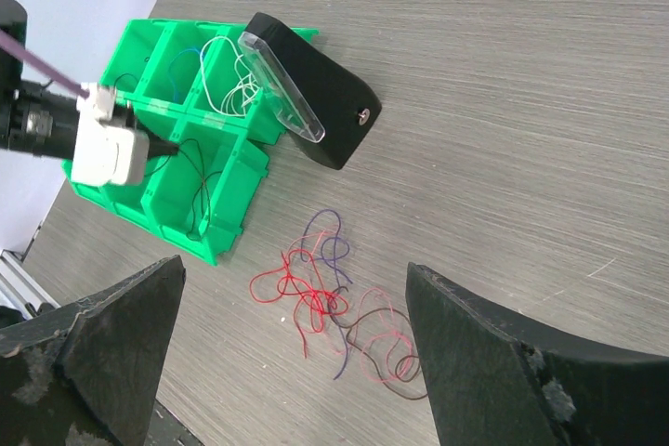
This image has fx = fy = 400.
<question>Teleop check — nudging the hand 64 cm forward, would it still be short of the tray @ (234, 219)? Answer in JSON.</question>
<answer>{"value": false}</answer>
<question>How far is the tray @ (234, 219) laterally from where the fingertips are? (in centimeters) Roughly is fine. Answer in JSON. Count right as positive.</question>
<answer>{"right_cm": -9}</answer>
